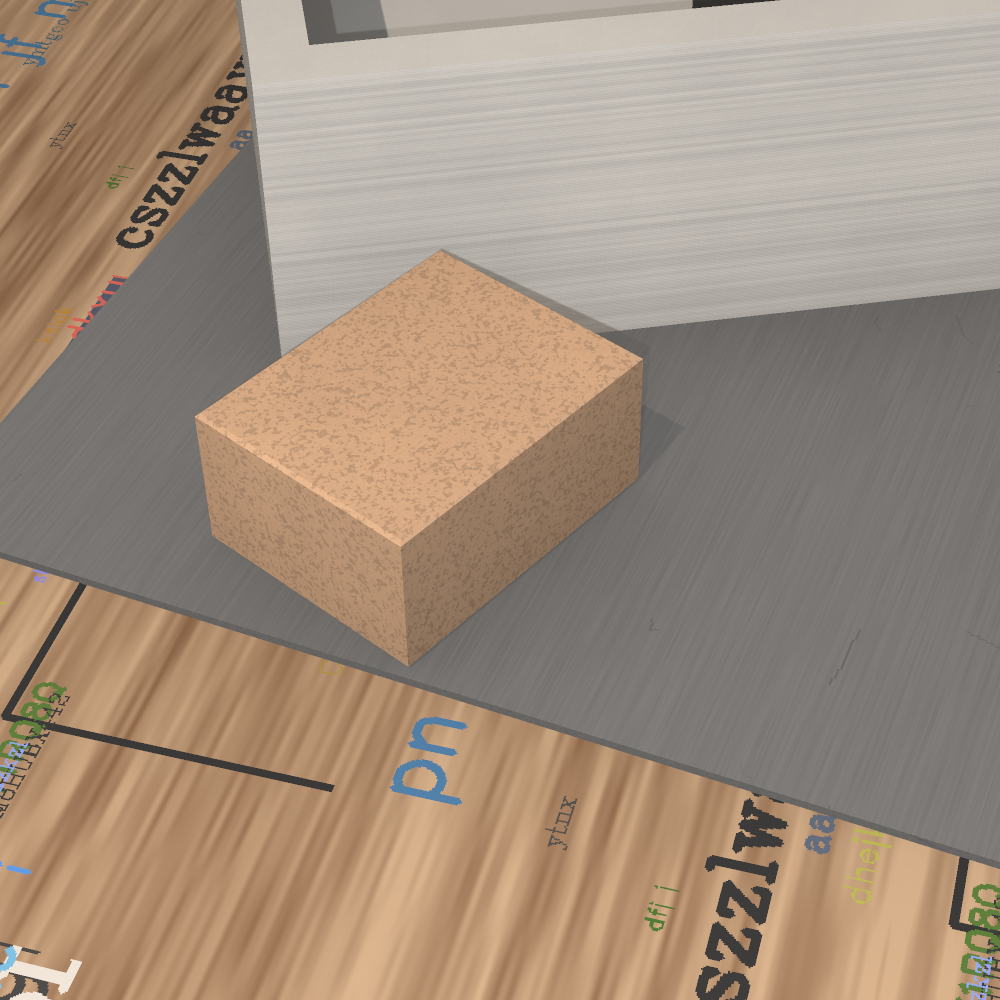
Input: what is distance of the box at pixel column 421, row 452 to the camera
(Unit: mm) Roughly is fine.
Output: 418
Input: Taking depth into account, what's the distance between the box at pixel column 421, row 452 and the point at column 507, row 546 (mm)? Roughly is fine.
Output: 28
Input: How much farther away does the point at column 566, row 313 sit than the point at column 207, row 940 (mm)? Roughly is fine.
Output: 112
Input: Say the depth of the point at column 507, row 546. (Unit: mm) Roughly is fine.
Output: 431
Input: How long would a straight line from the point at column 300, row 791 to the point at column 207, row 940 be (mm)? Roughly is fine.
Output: 36
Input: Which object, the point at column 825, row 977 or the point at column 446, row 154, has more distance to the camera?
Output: point at column 446, row 154
